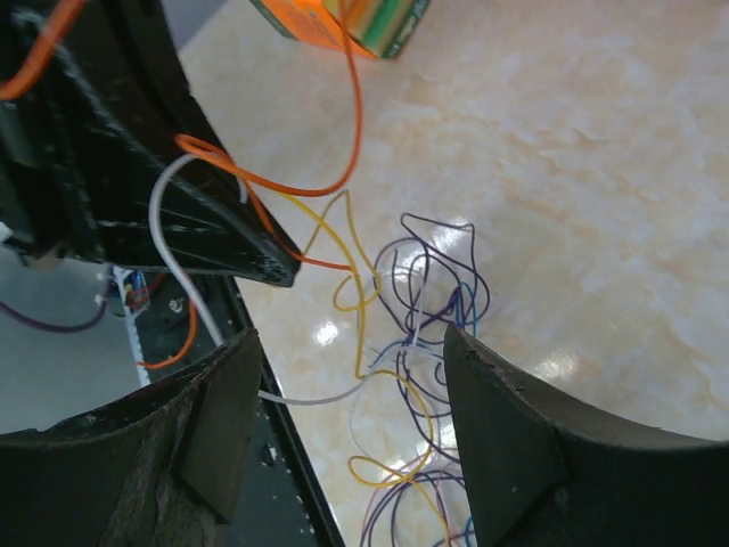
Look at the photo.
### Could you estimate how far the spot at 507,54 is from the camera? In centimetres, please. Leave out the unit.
35.7

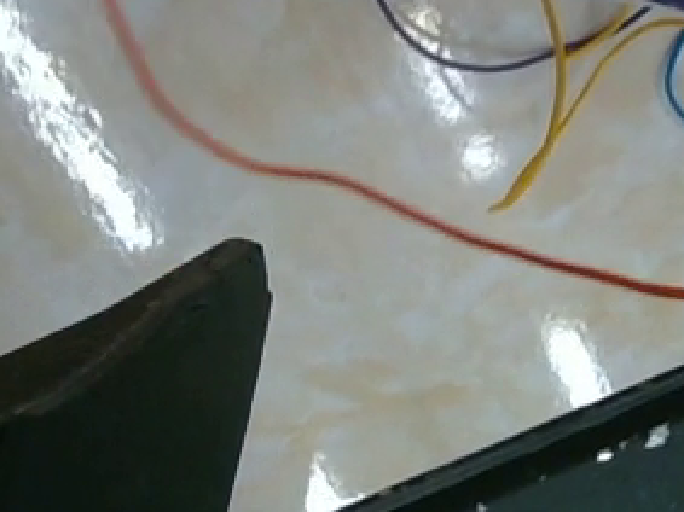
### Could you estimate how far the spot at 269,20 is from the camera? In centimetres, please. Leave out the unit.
24.0

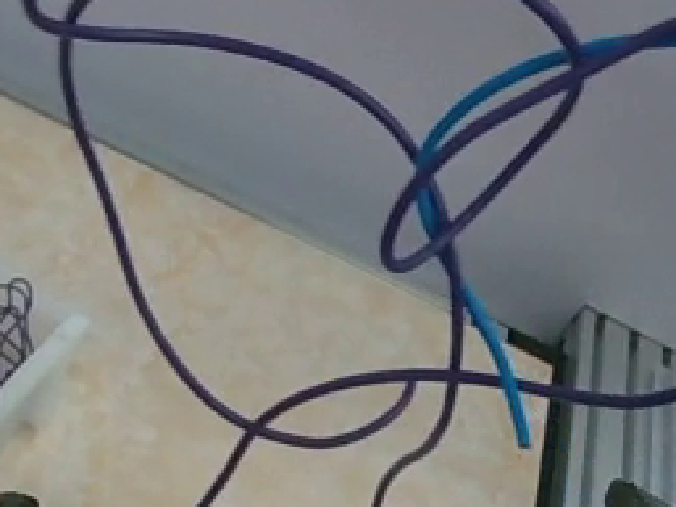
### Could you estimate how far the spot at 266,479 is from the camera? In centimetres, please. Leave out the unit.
57.8

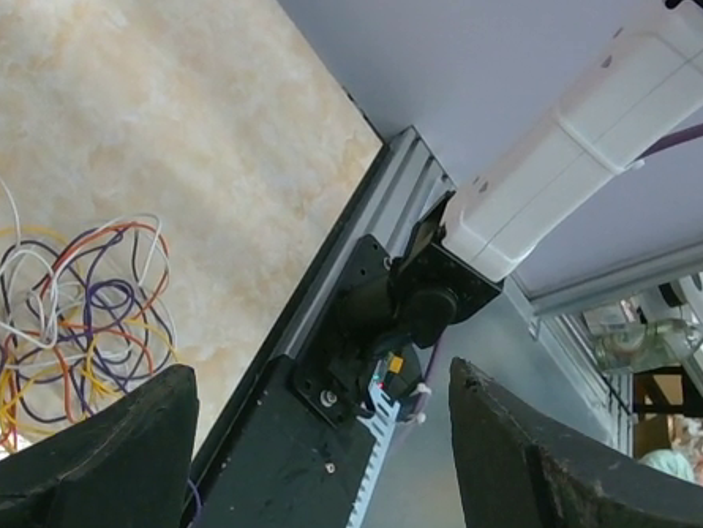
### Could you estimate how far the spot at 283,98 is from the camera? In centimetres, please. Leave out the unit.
58.9

